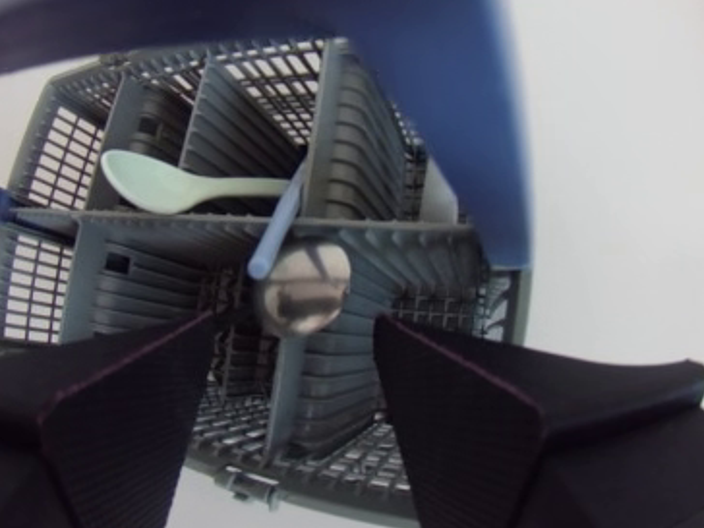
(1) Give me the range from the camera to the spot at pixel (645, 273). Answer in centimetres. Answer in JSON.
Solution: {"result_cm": 18.9}
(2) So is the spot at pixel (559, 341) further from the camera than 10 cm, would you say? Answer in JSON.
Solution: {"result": true}
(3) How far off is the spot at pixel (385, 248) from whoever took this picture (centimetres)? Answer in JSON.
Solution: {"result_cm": 12.9}
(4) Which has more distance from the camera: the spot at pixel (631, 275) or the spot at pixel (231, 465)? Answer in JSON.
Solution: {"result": "spot at pixel (631, 275)"}
